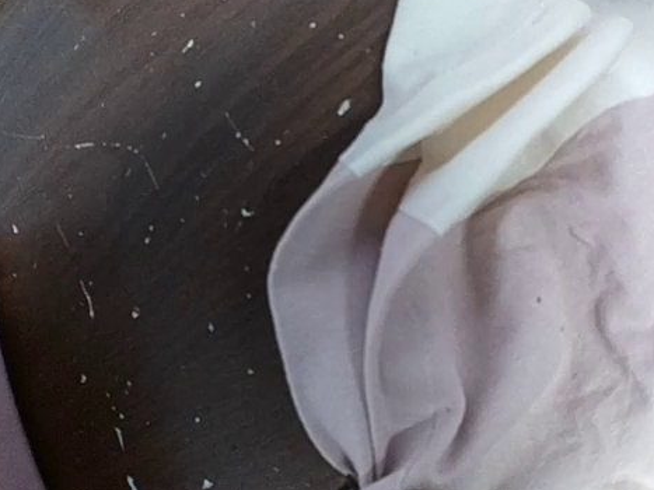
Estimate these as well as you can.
pixel (355, 399) depth from viewpoint = 91 mm
pixel (186, 135) depth = 159 mm
distance from camera to pixel (628, 203) = 107 mm
